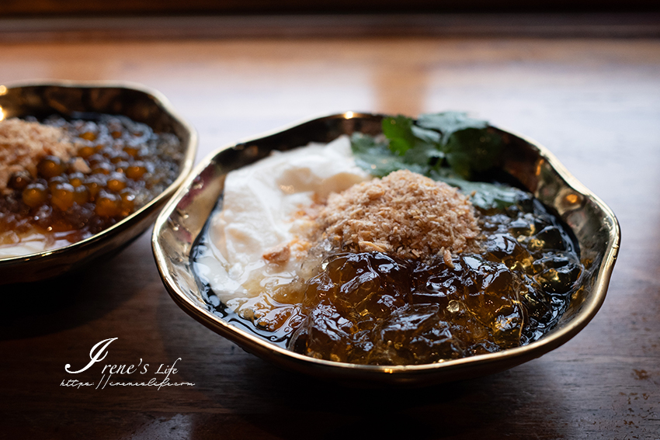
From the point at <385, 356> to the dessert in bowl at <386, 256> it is 36 millimeters.
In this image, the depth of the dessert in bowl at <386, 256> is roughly 185 millimeters.
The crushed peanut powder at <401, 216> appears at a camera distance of 194 millimeters.
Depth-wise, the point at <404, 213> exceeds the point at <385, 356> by 34 millimeters.
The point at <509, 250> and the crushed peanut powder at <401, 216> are 40 millimeters apart.
